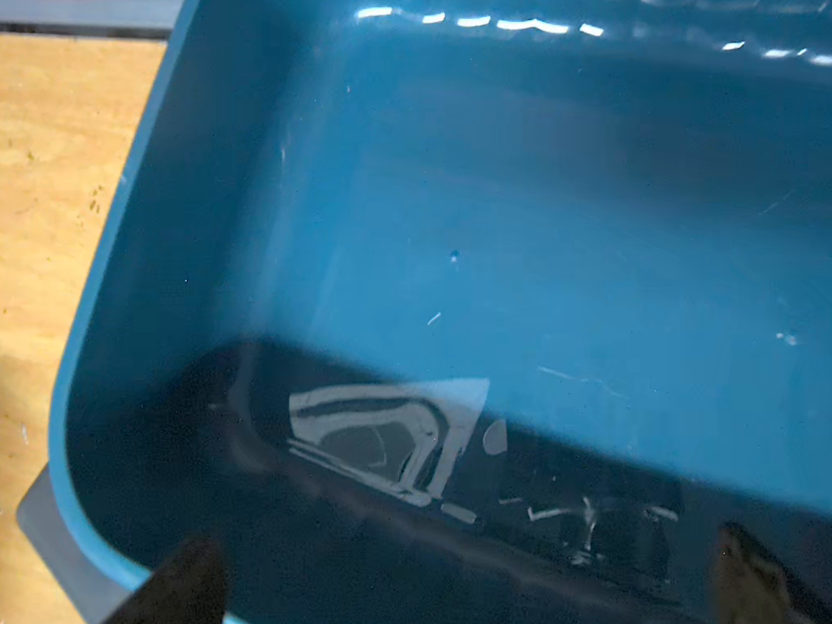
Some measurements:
Prompt: how much further forward from the jaw tips to the blue box near [594, 166]
In inches, please. Just the number.
Response: 6.2

Prompt: The blue box near [594, 166] sits on which side of the fingers, left or right?
Response: right

Prompt: Please tell me how far I should go up or down in the end effector's frame to center on the blue box near [594, 166]. In inches, please.
Response: up: 0.5

